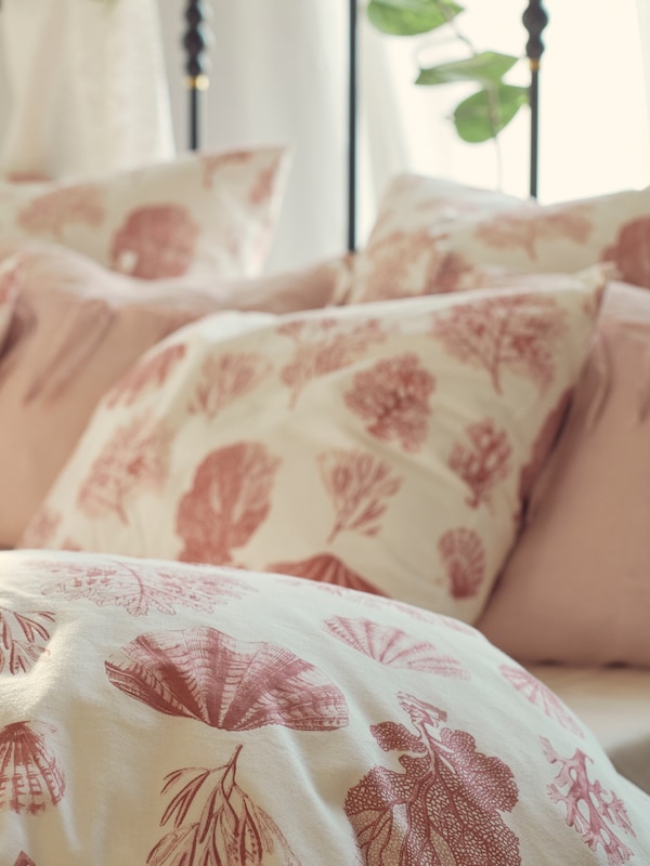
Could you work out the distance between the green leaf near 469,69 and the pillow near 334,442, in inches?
36.7 inches
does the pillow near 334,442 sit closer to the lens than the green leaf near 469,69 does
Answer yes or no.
Yes
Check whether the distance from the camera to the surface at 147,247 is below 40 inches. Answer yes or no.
No
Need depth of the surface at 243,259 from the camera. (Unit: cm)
259.0 centimeters
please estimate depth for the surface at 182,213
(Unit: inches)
99.6 inches
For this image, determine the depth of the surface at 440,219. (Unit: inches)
85.3 inches
